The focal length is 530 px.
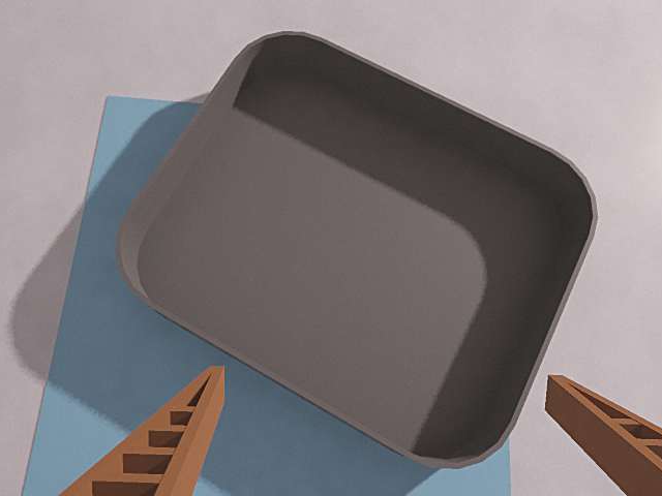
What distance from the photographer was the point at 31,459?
0.311 meters

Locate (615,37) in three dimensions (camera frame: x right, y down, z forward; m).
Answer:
(0.226, -0.168, 0.441)

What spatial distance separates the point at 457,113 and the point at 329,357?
0.185 metres

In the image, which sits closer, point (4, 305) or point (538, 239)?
point (4, 305)

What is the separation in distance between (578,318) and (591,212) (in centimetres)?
7.4

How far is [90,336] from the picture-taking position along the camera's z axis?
33.5cm

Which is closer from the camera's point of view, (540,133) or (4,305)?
(4,305)

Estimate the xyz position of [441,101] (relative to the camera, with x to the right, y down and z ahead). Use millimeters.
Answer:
(74, -99, 364)

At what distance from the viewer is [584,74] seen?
0.428m

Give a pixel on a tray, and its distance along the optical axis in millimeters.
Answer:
[363,246], 367 millimeters

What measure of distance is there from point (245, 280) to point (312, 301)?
0.047 meters

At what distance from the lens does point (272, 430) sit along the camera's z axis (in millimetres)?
329

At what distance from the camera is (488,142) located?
0.378 meters

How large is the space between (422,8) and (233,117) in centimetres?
18.1

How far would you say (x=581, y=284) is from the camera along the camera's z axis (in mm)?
377

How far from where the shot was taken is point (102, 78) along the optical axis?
1.284ft

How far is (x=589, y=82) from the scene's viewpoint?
0.427 m

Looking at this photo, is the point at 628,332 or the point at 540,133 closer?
the point at 628,332
